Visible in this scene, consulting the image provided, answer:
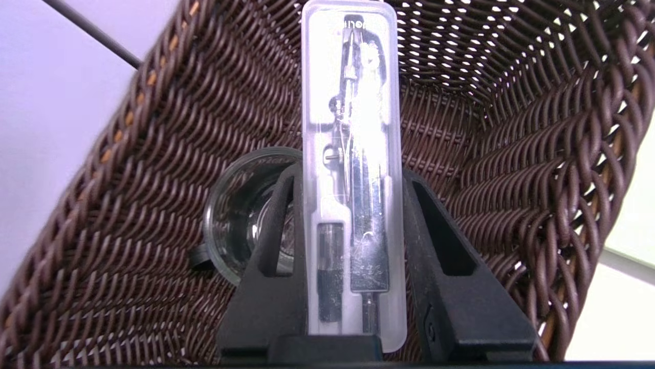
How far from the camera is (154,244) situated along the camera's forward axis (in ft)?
0.605

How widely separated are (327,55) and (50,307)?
171mm

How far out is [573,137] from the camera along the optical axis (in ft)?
0.410

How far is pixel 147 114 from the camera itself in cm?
15.3

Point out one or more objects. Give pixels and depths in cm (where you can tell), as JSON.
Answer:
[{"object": "case", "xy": [353, 103], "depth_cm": 15.1}, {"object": "glass cup", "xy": [235, 215]}]

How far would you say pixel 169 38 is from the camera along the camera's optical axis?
15.7 cm

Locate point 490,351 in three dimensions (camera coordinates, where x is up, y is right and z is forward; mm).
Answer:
(-44, 44, 87)

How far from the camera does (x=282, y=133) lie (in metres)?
0.243

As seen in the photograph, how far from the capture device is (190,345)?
223mm

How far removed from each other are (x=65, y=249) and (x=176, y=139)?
0.070 meters

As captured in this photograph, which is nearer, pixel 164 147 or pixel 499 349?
pixel 499 349

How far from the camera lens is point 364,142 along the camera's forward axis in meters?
0.150

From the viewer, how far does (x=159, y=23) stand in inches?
6.26

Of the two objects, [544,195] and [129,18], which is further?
[129,18]

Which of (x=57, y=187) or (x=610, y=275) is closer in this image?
(x=57, y=187)

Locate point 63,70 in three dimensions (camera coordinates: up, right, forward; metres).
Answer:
(0.047, -0.106, 0.132)

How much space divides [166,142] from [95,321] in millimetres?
100

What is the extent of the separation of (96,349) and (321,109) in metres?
0.171
